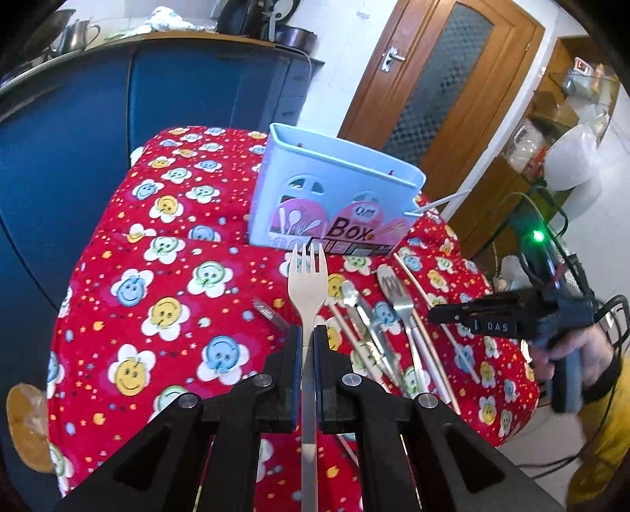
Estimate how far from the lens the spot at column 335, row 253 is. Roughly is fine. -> around 27 cm
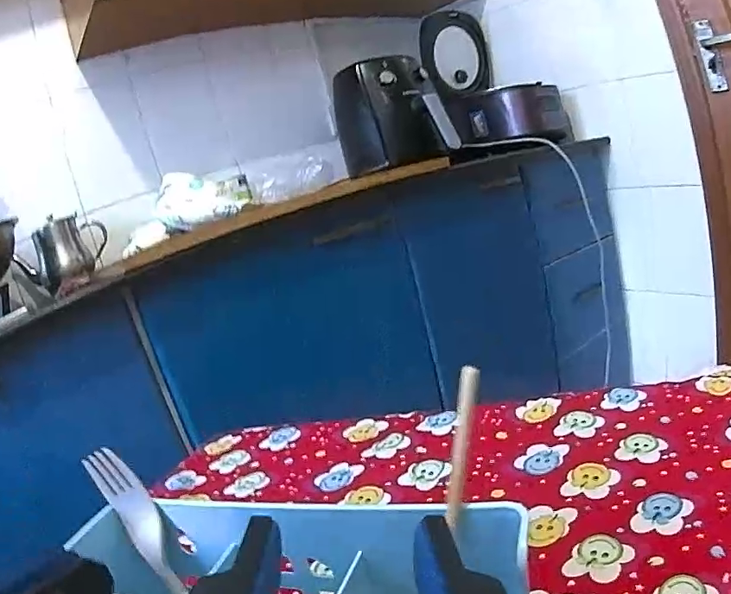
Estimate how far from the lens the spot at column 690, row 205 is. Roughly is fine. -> around 118 cm
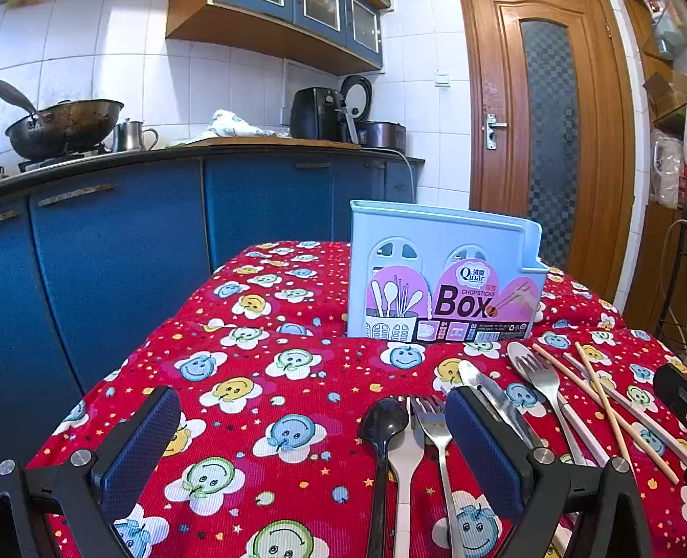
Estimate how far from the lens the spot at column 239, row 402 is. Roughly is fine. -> around 18 cm
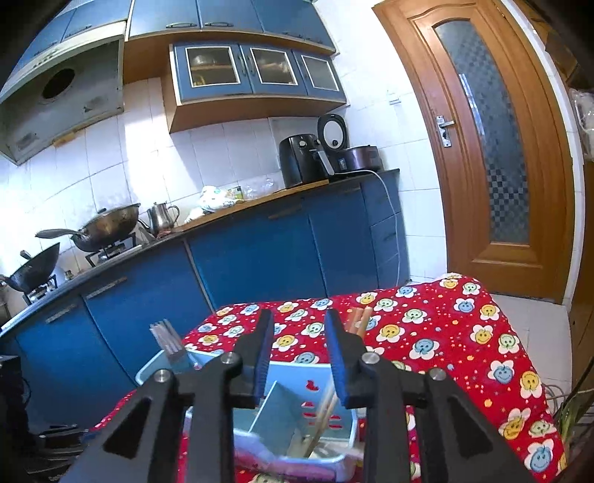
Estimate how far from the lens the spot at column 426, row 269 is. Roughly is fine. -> around 136 cm
